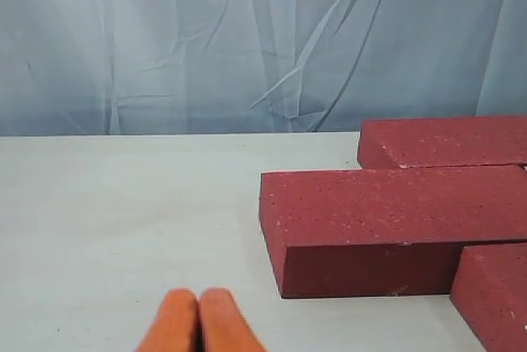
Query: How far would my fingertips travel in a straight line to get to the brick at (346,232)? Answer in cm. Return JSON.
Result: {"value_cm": 30.5}
